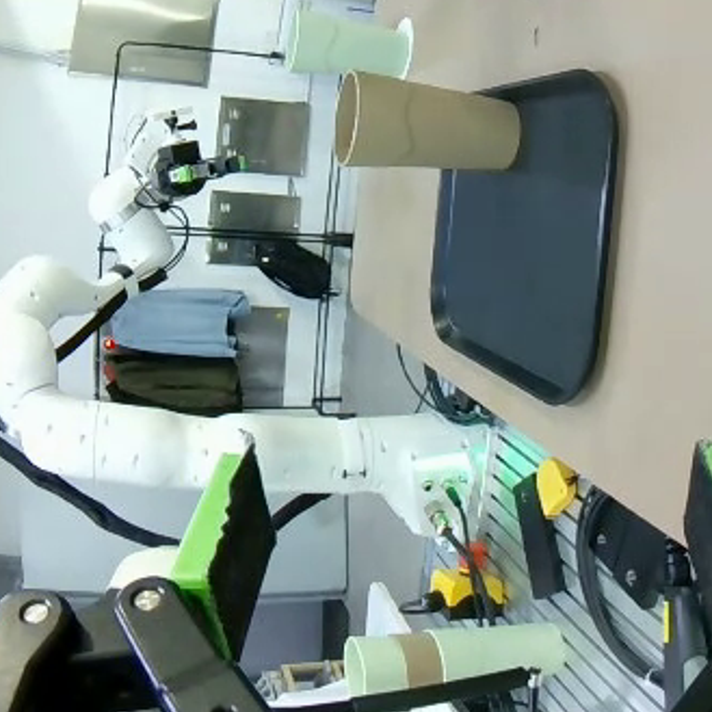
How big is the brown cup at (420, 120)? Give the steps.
Physical size ≈ 16.7 cm
Edge pixels: (336, 118), (518, 124)
Apparent size = sqrt((518 - 336)^2 + (124 - 118)^2) = 182 px
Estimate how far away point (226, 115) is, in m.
4.251
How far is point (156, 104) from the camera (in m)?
4.108
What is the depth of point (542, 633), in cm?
85.4
